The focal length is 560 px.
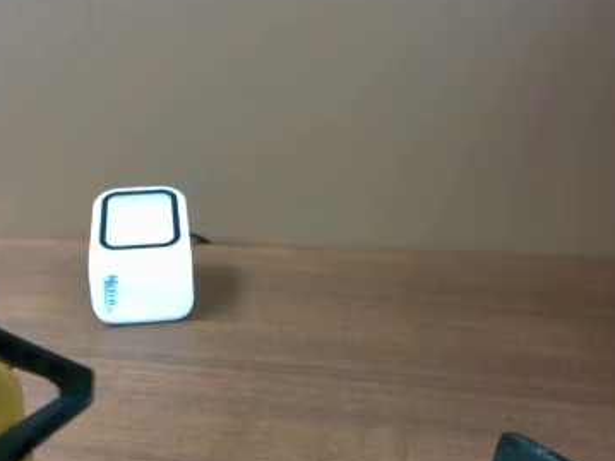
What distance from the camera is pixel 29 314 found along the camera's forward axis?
18.74 inches

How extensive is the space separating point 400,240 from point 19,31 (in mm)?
465

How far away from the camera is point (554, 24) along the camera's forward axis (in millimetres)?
555

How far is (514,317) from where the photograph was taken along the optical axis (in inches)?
20.39

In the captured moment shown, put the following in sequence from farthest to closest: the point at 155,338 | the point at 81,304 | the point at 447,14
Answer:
the point at 447,14 → the point at 81,304 → the point at 155,338

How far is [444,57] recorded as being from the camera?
56.5 centimetres

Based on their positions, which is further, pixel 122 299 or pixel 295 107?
pixel 295 107

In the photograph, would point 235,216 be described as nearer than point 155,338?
No

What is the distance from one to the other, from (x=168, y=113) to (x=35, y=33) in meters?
0.159

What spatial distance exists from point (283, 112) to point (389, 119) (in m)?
0.108

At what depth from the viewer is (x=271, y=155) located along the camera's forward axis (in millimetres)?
602

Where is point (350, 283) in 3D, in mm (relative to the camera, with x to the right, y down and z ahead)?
(40, 53, 562)

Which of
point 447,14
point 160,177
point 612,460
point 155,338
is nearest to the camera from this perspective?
point 612,460

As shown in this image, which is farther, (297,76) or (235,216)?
(235,216)

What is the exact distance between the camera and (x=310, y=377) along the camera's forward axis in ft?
1.374

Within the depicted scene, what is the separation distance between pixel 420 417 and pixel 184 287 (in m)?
0.214

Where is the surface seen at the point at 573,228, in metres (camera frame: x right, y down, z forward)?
(0.278, -0.001, 0.640)

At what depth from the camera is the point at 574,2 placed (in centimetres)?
54.8

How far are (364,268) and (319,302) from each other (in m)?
0.089

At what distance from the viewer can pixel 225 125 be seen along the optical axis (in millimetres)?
588

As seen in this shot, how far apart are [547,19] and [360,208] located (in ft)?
0.800

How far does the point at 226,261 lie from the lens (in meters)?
0.599

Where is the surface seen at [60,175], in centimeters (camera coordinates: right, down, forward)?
(-28.4, -6.4, 60.8)
